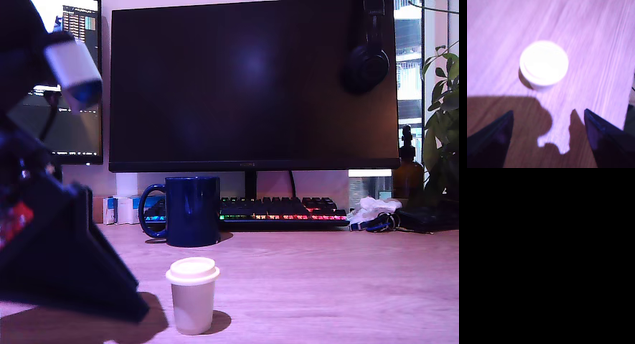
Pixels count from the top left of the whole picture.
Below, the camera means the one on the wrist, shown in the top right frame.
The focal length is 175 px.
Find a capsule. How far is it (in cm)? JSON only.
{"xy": [544, 64], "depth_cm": 13.2}
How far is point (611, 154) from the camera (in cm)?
8.5
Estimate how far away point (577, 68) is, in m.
0.176
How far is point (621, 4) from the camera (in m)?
0.213
